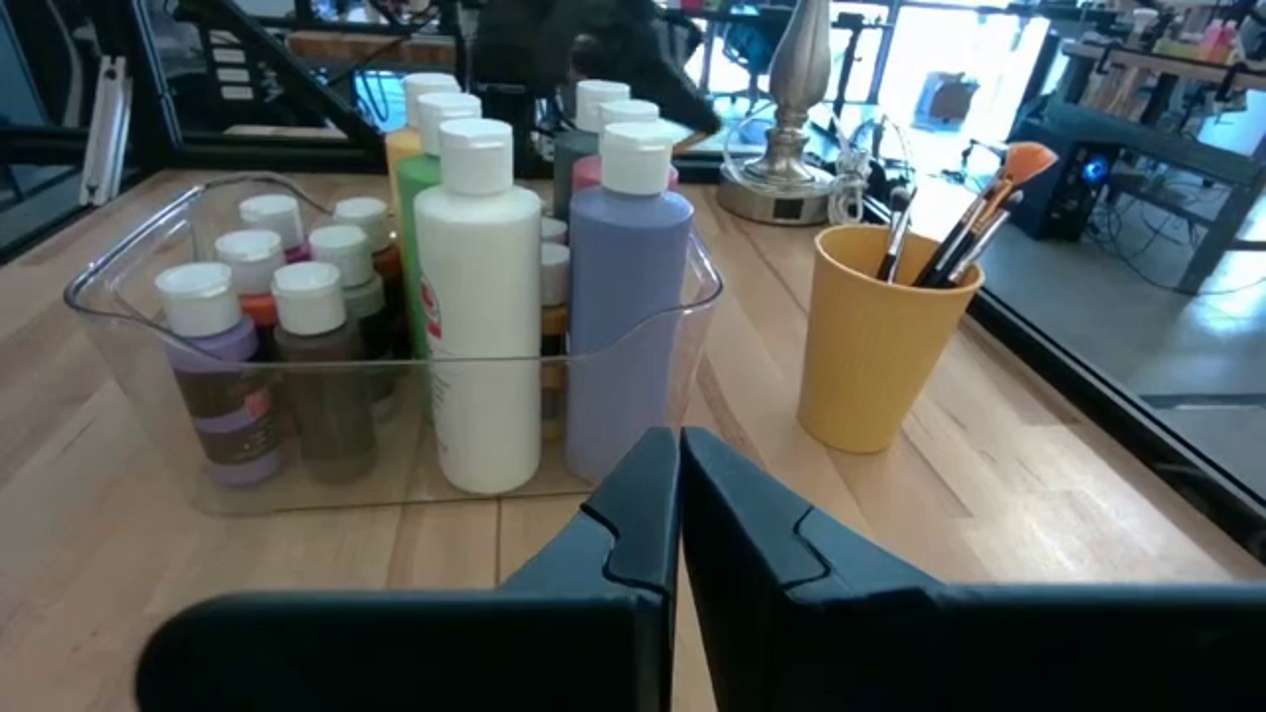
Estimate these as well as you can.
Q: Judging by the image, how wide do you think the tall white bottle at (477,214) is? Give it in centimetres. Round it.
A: 5 cm
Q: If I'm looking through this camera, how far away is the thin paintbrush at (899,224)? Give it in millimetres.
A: 344 mm
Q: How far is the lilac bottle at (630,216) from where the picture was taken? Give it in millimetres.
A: 242 mm
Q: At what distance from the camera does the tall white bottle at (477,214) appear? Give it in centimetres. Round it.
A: 23 cm
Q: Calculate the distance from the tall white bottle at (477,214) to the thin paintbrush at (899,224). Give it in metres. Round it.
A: 0.23 m
